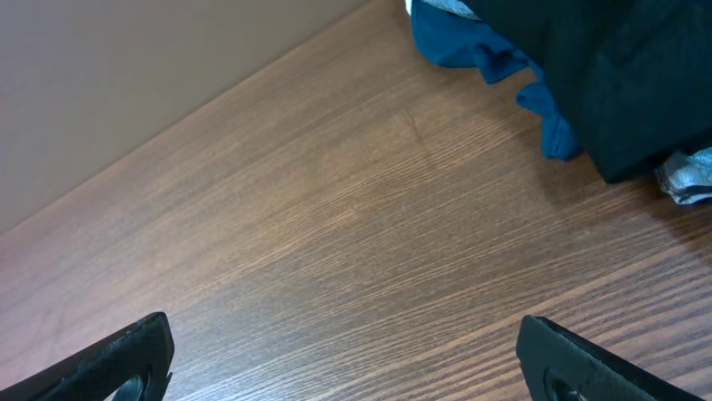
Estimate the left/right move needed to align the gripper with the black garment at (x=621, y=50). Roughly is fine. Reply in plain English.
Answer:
The lateral move that lines the hand up with the black garment is 142 mm right.
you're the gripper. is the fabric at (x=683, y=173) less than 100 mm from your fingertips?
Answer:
no
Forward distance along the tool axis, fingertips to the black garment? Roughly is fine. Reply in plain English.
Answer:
In the gripper's forward direction, the gap from the tips to the black garment measures 135 mm.
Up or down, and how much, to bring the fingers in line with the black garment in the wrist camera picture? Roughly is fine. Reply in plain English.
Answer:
To bring the jaws onto the black garment vertically in the wrist view, the gripper should travel 64 mm up.
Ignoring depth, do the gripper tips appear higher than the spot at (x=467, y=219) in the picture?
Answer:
No.
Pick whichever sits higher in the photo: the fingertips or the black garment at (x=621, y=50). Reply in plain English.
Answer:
The black garment at (x=621, y=50) is higher in the photo.
